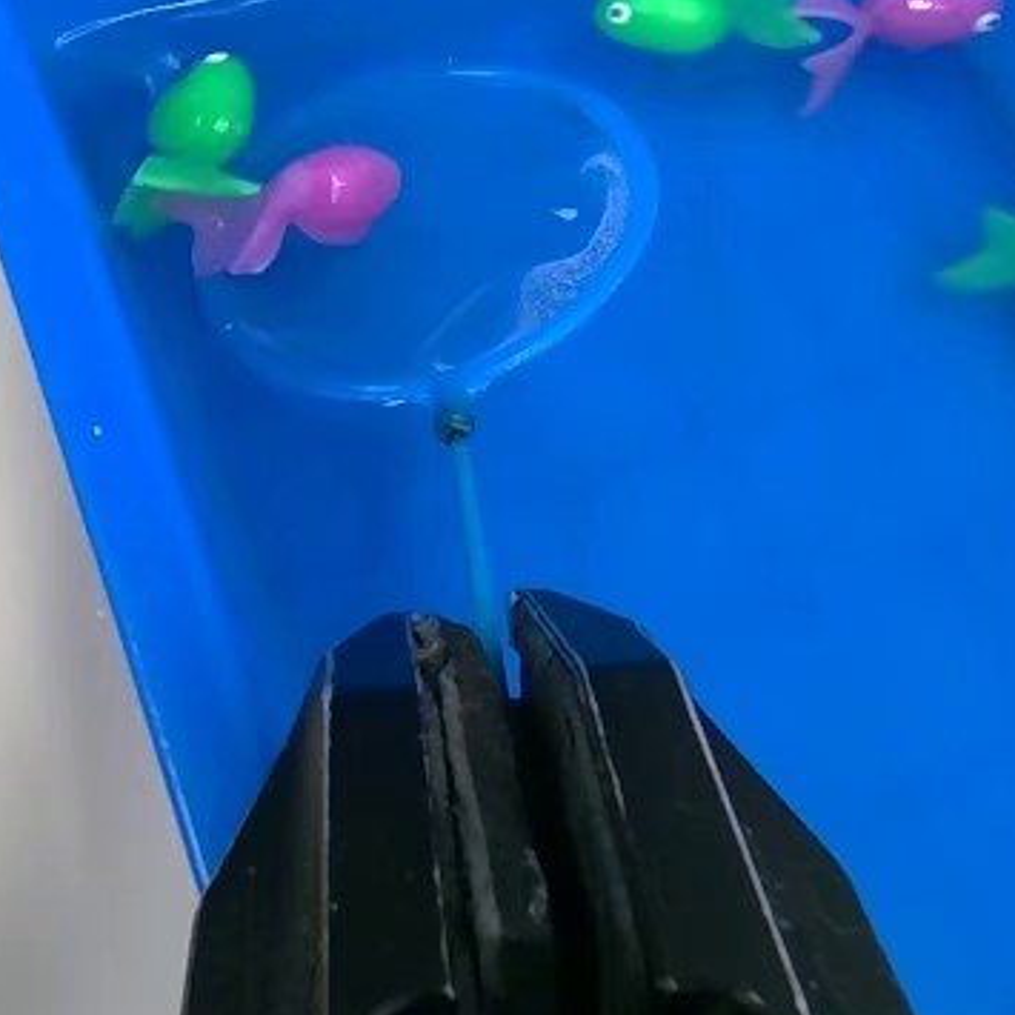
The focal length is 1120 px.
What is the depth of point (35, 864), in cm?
17.8
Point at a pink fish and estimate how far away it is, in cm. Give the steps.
Position in the image: (333, 192)
Edges: (195, 239), (398, 179)
Span in the image = sqrt((398 - 195)^2 + (239 - 179)^2) = 212 px
Real span ≈ 3.3 cm
Depth = focal length * real span / span in the image = 1120 * 3.3 / 212 = 17.4 cm
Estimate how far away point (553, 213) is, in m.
0.179
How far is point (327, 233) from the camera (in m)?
0.174
